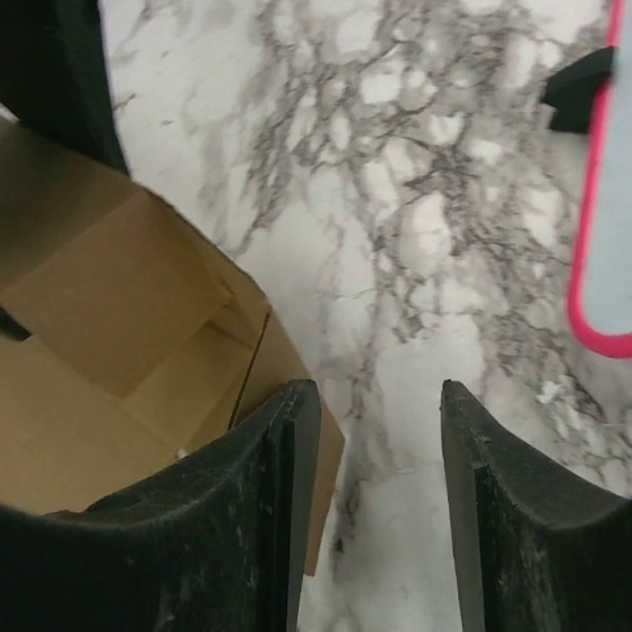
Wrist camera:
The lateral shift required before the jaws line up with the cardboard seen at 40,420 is 6 in to the left.
